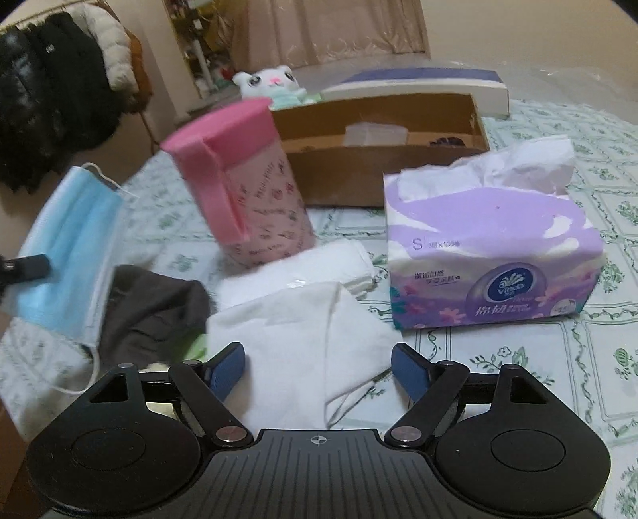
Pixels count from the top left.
Under 59 cm from the camera, pixel <458, 97>? Write 1 for yes and 0 for no. 1
Under 10 cm from the camera, pixel <309, 267>? Write 1 for yes and 0 for no. 0
Under 40 cm from the camera, pixel <262, 230>? Write 1 for yes and 0 for no. 1
Under 25 cm from the camera, pixel <558, 269>? Write 1 for yes and 0 for no. 1
Under 20 cm from the camera, pixel <544, 129>? Write 1 for yes and 0 for no. 0
Under 70 cm from the camera, pixel <166, 70>? Write 1 for yes and 0 for no. 0
I'd like to know the distance between pixel <558, 269> and pixel <458, 97>. Report lengths in centimetres. A rough figure will do. Reply in plain English. The distance is about 33 cm.
How far into the scene is pixel <530, 80>, counting from the camera, in centimetres? A rough figure will do. Reply in plain English. Estimated at 59 cm.
